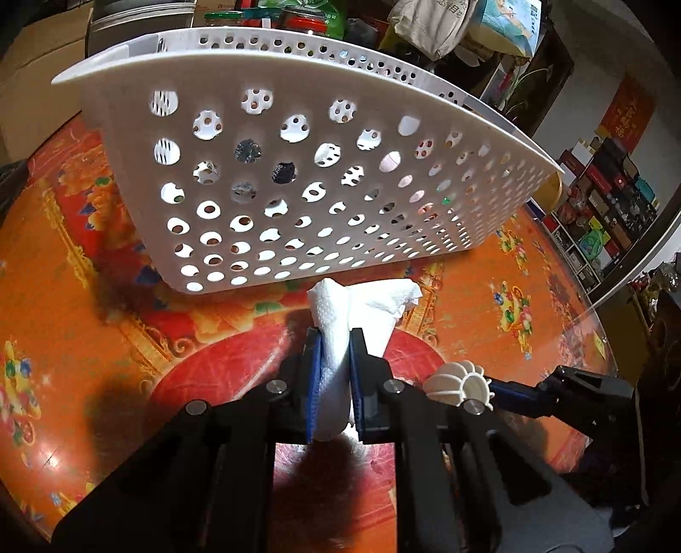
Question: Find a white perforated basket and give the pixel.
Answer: x=297, y=169

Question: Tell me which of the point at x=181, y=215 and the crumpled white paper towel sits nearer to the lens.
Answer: The point at x=181, y=215.

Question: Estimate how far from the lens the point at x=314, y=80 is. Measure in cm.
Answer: 5.0 cm.

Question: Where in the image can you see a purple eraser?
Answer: Not in the image.

